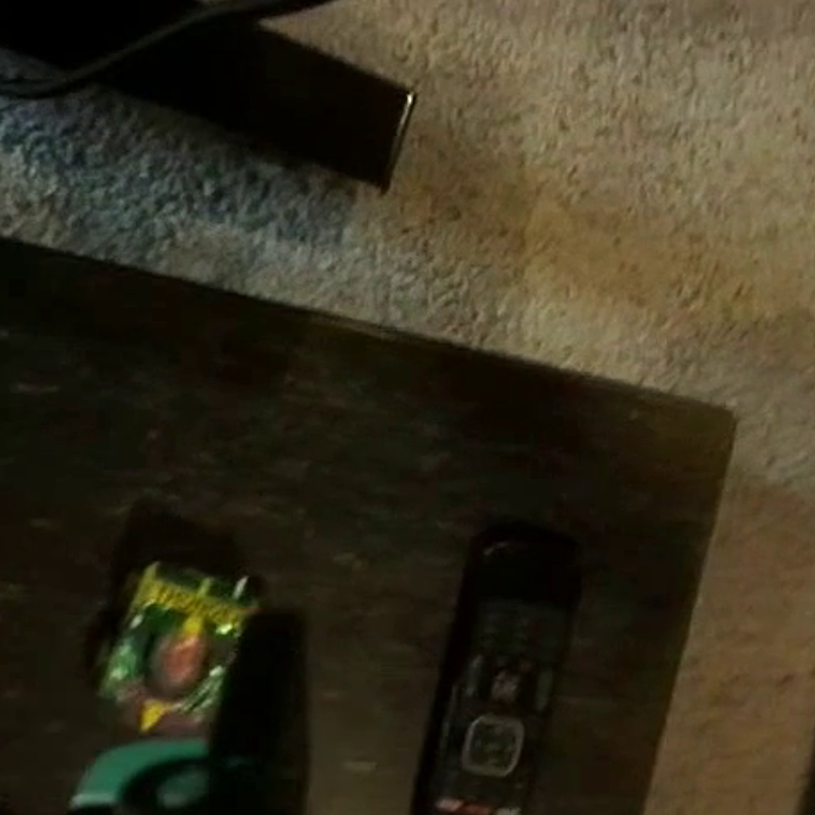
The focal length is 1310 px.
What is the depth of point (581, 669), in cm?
66.1
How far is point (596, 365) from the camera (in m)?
1.10
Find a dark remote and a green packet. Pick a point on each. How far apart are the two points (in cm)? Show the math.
Dark remote: at (517, 603), depth ≈ 63.0 cm
Green packet: at (190, 606), depth ≈ 61.5 cm
Offset across the image ≈ 15.5 cm
Depth offset = 63.0 - 61.5 = 1.5 cm
Total distance = √(offset across the image² + depth offset²) = √(15.5² + 1.5²) = 15.6 cm
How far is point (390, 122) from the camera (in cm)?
93.3
